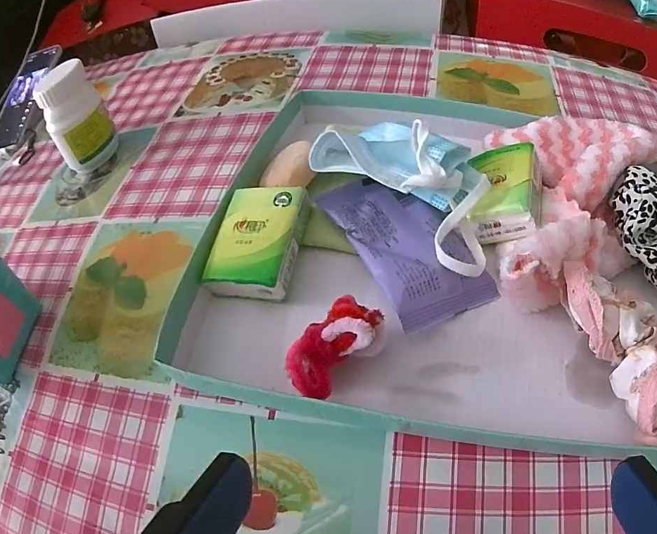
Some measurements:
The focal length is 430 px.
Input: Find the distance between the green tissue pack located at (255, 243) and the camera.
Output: Approximately 233 millimeters.
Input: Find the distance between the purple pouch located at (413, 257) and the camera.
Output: Approximately 222 millimeters.
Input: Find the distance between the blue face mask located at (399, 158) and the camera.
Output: Approximately 235 millimeters.
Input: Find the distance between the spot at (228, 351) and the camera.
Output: Approximately 227 millimeters.
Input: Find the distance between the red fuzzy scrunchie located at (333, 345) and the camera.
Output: Approximately 189 millimeters.
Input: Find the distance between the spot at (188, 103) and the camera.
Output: Approximately 398 millimeters.
